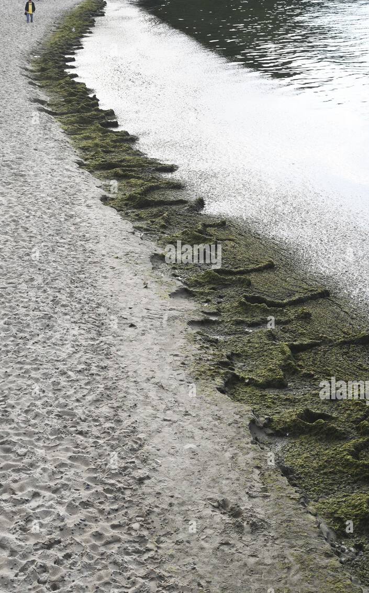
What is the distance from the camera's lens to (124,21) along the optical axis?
4728 centimetres

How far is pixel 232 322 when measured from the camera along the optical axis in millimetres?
11740

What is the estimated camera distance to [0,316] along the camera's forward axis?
1077 centimetres

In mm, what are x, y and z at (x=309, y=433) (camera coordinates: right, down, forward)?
(1662, 1825, 9193)

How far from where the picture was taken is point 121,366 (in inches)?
391

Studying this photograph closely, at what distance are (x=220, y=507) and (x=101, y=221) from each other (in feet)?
28.4

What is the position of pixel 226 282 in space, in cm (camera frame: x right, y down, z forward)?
(81, -28, 1311)

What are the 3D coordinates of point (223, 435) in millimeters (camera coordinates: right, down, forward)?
(496, 1777, 8831)

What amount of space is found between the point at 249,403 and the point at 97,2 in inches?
2045

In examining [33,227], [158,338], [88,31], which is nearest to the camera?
[158,338]

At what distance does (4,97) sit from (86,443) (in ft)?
59.9

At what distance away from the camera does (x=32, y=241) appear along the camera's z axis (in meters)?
13.3

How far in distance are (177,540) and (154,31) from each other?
40.9 m

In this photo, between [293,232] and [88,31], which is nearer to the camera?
[293,232]

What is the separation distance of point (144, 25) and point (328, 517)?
43245mm

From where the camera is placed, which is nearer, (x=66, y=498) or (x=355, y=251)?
(x=66, y=498)

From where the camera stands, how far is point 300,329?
11.6 m

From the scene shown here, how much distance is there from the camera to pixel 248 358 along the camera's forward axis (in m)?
10.8

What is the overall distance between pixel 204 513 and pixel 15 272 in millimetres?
6252

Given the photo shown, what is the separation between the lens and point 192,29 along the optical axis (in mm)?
43766

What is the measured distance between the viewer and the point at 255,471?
326 inches

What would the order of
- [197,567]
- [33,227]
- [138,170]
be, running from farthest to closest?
[138,170] > [33,227] > [197,567]

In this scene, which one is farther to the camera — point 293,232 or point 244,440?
point 293,232
